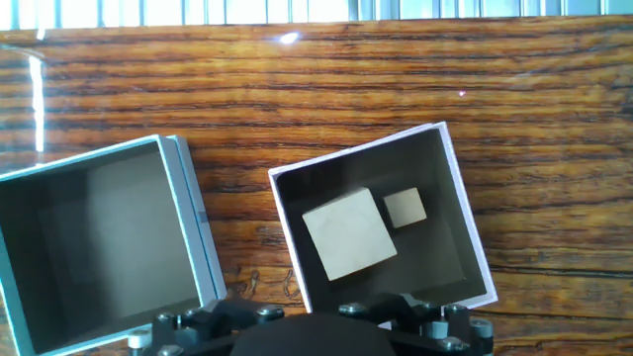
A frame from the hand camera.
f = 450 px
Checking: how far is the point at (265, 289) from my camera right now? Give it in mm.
411 mm.

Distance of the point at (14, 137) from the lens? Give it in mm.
408 mm.

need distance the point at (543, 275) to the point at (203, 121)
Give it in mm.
344 mm.

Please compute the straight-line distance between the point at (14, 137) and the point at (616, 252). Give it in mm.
562 mm.

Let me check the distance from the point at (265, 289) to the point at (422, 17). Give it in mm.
290 mm.

